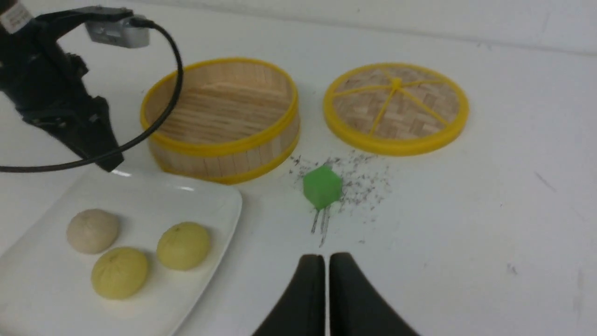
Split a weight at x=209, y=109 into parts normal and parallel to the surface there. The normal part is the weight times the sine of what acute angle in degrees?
89
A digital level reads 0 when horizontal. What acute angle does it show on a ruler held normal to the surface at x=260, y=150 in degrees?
1
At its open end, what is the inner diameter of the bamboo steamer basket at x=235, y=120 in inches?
8.3
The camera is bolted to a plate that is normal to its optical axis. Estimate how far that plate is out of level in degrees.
47
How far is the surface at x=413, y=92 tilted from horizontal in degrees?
9
